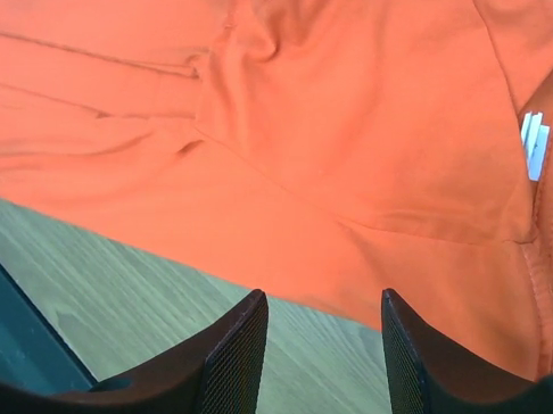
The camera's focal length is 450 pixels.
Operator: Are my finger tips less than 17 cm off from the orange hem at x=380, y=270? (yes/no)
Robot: Yes.
